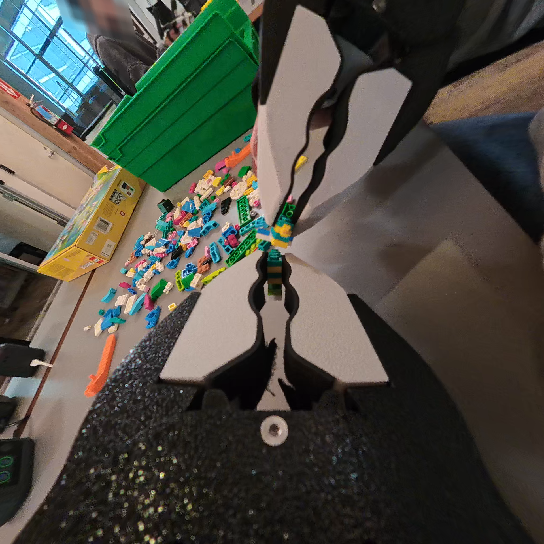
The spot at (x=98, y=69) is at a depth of 1234 mm.
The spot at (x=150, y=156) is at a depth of 400 mm.
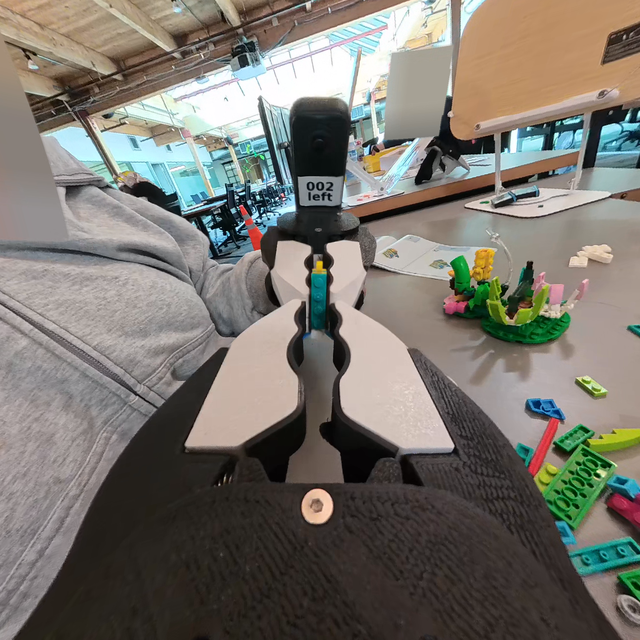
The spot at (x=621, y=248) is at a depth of 340 mm.
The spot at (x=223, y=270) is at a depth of 360 mm.
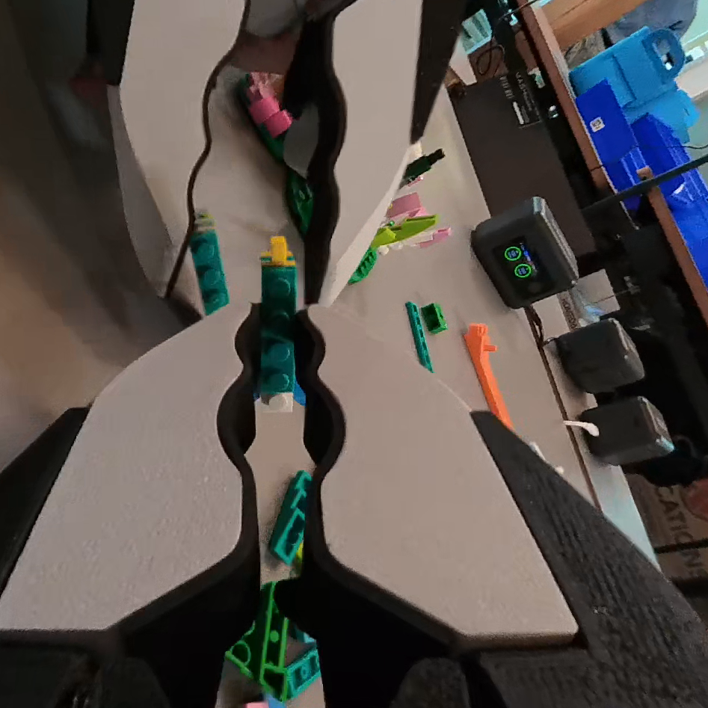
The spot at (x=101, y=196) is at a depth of 178 mm.
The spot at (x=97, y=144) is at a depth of 185 mm.
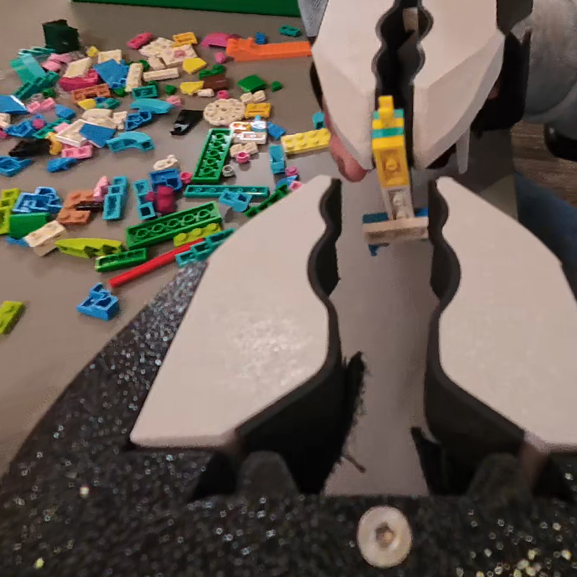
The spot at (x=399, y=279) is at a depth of 231 mm.
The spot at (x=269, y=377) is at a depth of 76 mm.
